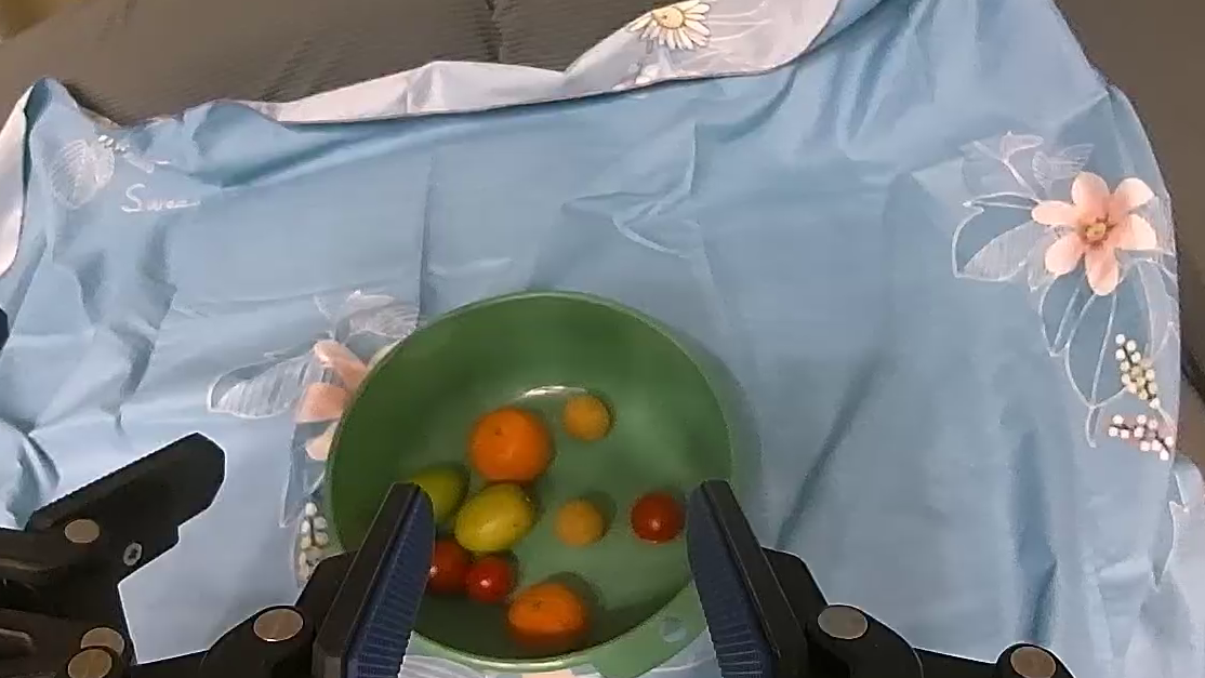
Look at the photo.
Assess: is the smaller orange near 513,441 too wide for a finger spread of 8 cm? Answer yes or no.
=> No
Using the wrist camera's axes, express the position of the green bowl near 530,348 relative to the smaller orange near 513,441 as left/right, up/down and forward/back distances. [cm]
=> right: 0.8, up: 5.1, forward: 2.8
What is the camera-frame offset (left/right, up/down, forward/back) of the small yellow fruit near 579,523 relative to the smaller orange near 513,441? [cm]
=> right: 3.6, down: 4.2, back: 1.7
